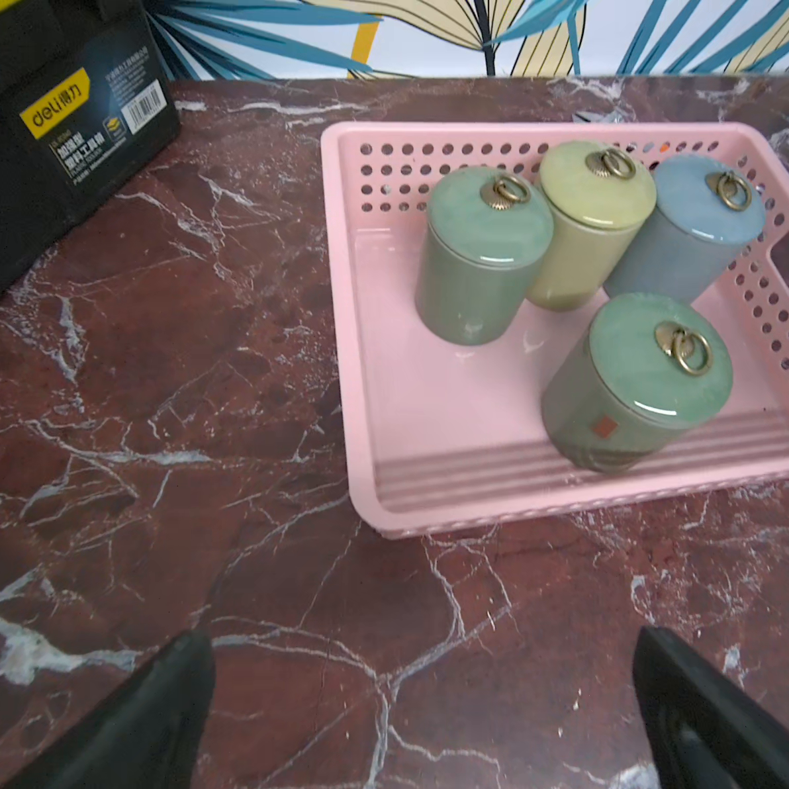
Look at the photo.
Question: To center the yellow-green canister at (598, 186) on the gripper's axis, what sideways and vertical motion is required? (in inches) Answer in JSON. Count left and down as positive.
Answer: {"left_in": -4.4, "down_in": -2.8}

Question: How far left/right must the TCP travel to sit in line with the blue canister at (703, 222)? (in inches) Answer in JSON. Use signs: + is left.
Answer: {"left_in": -7.2}

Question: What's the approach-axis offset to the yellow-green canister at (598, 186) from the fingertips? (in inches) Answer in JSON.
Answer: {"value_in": 9.7}

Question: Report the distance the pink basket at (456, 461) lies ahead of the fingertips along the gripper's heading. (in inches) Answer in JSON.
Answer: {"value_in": 7.2}

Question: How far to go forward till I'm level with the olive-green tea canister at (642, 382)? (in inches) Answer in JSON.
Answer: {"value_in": 5.7}

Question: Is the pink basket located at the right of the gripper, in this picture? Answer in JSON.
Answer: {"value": true}

